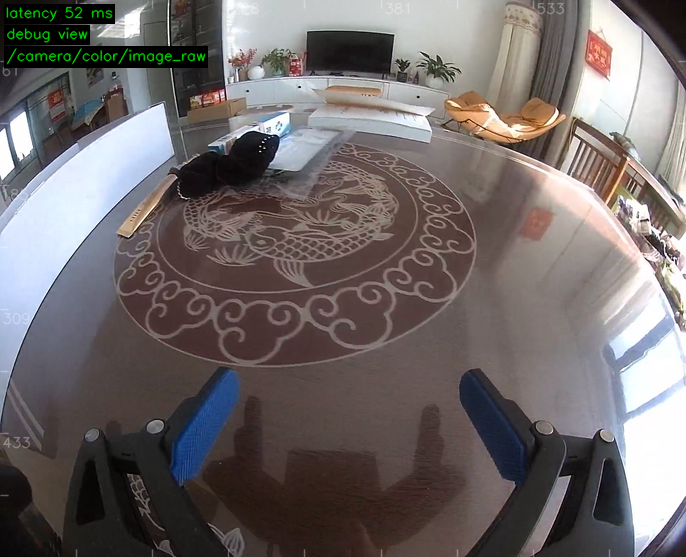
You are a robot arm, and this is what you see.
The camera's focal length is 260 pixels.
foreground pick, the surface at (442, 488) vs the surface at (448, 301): the surface at (442, 488)
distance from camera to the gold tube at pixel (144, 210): 20.7 cm
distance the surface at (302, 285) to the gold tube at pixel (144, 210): 20.7 cm
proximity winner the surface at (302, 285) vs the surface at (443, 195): the surface at (302, 285)
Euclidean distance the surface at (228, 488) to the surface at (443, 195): 30.1 cm
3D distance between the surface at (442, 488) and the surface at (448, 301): 11.4 cm
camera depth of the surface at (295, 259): 18.1 cm
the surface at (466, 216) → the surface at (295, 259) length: 17.0 cm
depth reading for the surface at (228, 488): 9.0 cm
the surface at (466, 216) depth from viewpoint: 23.3 cm
